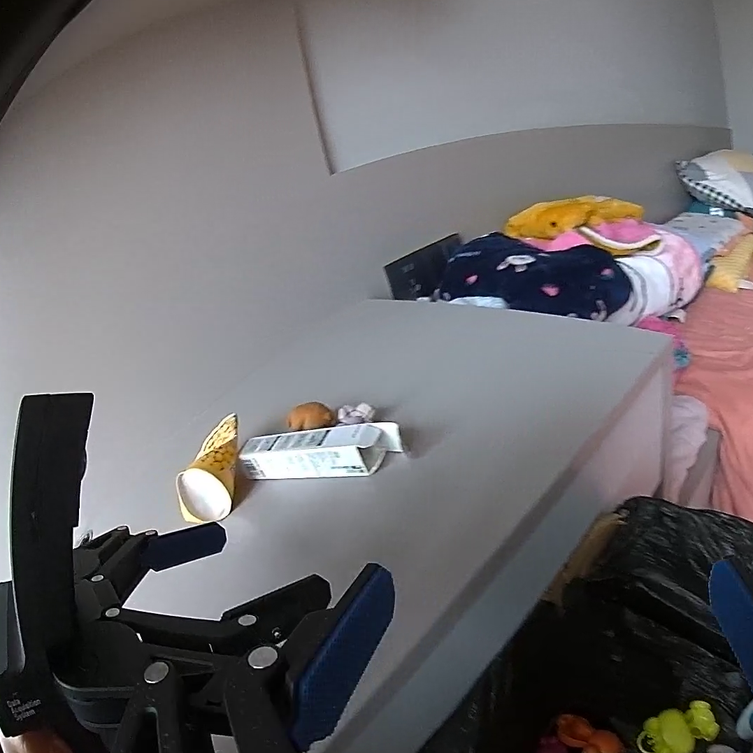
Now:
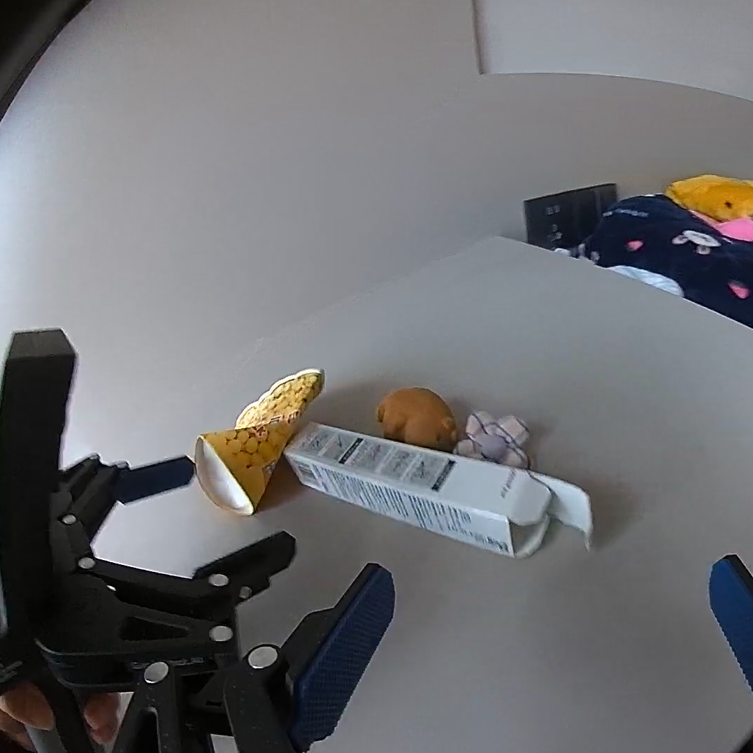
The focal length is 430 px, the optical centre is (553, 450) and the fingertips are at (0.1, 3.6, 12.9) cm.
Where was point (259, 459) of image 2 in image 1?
[226, 463]
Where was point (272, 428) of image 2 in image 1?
[227, 446]
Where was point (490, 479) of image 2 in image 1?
[347, 432]
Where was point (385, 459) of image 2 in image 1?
[292, 440]
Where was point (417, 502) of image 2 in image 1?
[312, 457]
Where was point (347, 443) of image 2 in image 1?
[271, 441]
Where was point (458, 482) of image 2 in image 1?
[331, 438]
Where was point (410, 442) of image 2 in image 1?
[307, 429]
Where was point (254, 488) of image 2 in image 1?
[228, 486]
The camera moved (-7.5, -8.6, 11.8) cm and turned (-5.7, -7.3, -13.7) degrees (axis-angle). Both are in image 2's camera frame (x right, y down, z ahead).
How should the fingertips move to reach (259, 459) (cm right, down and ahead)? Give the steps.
Match in image 1: (226, 463)
Lens distortion: too large to triangulate
Estimated depth ≈ 18.8 cm
Right of the camera ≈ -15.5 cm
Down from the camera ≈ 0.4 cm
From the fingertips = (right, down, depth) − fingertips = (-15.5, 0.4, 18.8) − (0.1, 3.6, 12.9) = (-15.6, -3.2, 5.9) cm
Would the fingertips close on that exact spot? no
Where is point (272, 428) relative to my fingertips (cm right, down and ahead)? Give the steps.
Match in image 1: (227, 446)
Lens distortion: too large to triangulate
Estimated depth ≈ 20.0 cm
Right of the camera ≈ -15.5 cm
Down from the camera ≈ -1.2 cm
From the fingertips = (right, down, depth) − fingertips = (-15.5, -1.2, 20.0) − (0.1, 3.6, 12.9) = (-15.6, -4.8, 7.1) cm
Would the fingertips close on that exact spot? no
